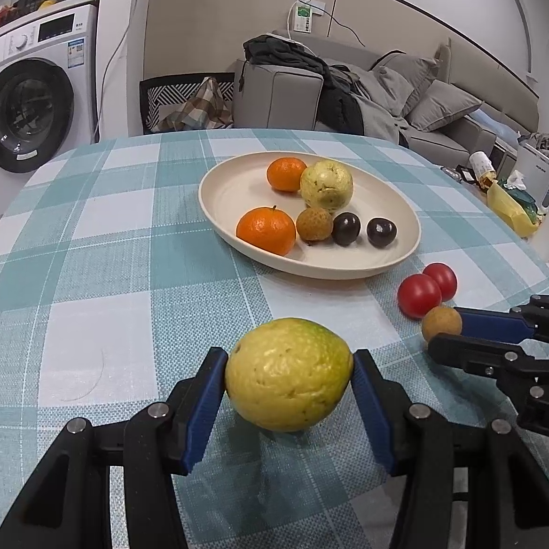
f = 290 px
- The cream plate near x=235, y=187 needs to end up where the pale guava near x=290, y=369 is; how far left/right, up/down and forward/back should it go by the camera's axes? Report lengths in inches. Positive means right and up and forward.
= +2.1, -4.8, -6.9
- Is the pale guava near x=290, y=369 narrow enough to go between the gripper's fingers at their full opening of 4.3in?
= Yes.
